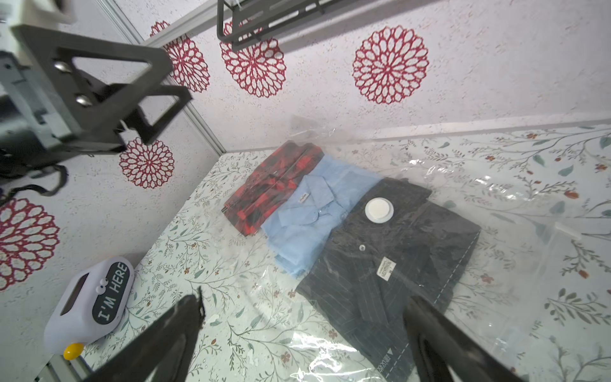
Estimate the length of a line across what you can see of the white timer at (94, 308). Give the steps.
Physical span ≈ 15.1 cm
Edge pixels: (64, 292), (118, 321)
Span in pixels = √((118 - 64)² + (321 - 292)²) = 61 px
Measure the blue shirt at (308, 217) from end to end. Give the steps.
Physical span ≈ 28.8 cm
Edge pixels: (275, 259), (350, 165)
Span in pixels = √((350 - 275)² + (259 - 165)²) = 120 px
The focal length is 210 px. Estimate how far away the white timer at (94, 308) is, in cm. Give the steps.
Distance from the camera = focal length · physical span / span in pixels = 210 · 15.1 / 61 = 52.0 cm
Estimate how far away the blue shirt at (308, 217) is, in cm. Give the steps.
Distance from the camera = focal length · physical span / span in pixels = 210 · 28.8 / 120 = 50.4 cm
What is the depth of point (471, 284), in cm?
33.5
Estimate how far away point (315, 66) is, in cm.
57.0
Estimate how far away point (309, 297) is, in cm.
41.0
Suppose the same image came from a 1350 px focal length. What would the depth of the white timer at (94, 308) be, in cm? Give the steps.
Distance from the camera = focal length · physical span / span in pixels = 1350 · 15.1 / 61 = 334.2 cm
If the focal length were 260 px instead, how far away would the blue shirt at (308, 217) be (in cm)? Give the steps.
Distance from the camera = focal length · physical span / span in pixels = 260 · 28.8 / 120 = 62.4 cm
